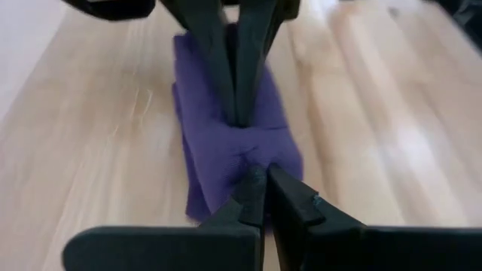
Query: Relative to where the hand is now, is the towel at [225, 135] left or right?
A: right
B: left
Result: B
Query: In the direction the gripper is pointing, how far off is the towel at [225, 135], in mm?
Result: 10 mm.
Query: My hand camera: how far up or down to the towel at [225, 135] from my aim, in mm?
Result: 18 mm up.
